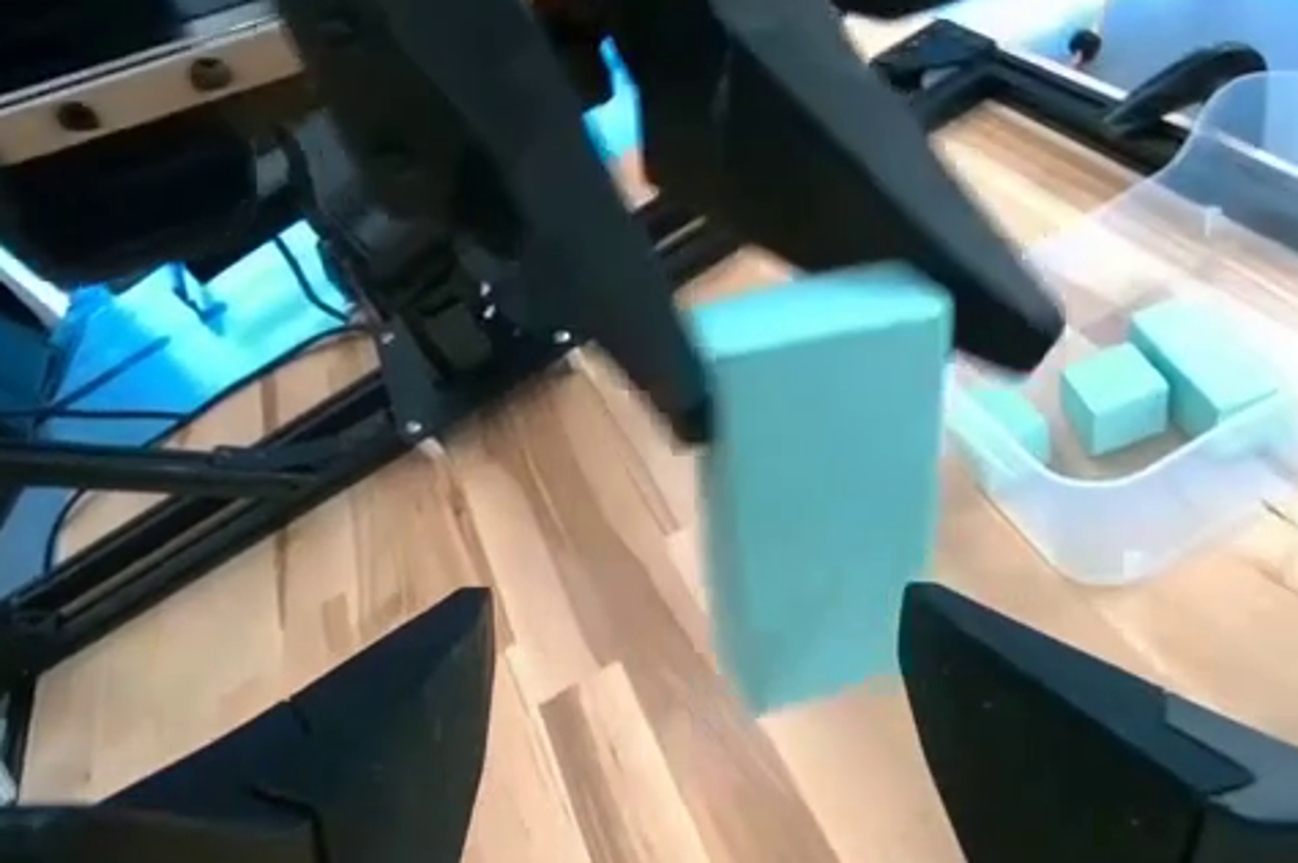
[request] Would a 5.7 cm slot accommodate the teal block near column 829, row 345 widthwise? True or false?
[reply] true
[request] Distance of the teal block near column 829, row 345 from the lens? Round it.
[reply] approx. 11 cm
